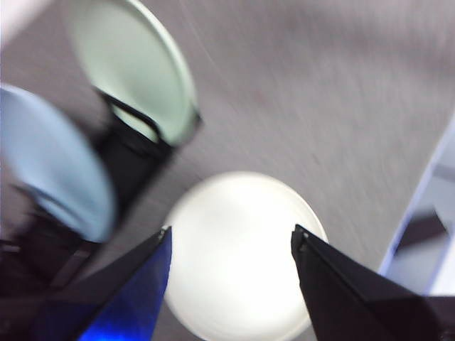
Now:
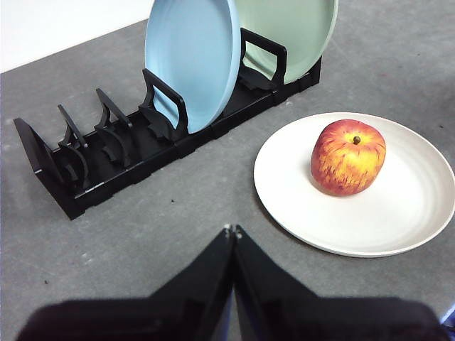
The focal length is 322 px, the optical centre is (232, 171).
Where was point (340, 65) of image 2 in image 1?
[222, 98]
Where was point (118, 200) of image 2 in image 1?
hidden
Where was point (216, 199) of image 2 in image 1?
hidden
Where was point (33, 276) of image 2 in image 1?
out of view
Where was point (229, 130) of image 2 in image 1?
[130, 210]
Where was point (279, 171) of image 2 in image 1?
[182, 260]
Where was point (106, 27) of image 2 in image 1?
out of view
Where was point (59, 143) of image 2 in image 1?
out of view
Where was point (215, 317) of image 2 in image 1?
on the gripper
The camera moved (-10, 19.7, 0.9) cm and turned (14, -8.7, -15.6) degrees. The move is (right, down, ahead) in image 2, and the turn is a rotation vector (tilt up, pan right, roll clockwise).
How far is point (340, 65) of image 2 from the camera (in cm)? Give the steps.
In image 1: (222, 98)
Lens distortion: small
Corrected for the turn = (222, 98) rotated by (-14, 8.7, 15.6) degrees = (280, 183)
Parallax in y = 183 − 65 = 118 px
Pixels from centre = 183 − 171 = 12 px
Depth = (focal length × move down − pixels from centre × move ahead) / parallax = (322 × 19.7 − 12 × 0.9) / 118 = (6343.4 − 10.8) / 118 = 6332.6 / 118 = 53.7 cm
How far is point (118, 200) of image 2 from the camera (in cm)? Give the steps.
In image 1: hidden, so can't triangulate
Estimated depth ≈ 38.6 cm
